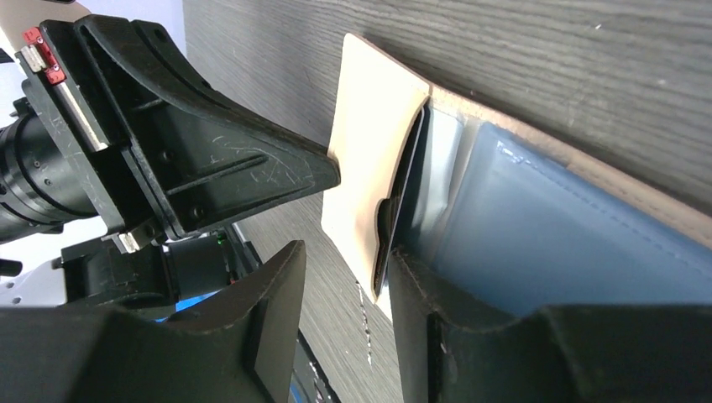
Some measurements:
Prompt: How far apart are the spot at 437,206 and the spot at 35,23 in real space, point to point? I need it in cm.
Response: 18.1

Prompt: Let me know how far beyond the spot at 437,206 the spot at 35,23 sits along the viewing direction. I need it in cm.
Response: 2.7

Prompt: Of the spot at 51,95 and the spot at 654,154, which has the smaller depth?
Response: spot at 654,154

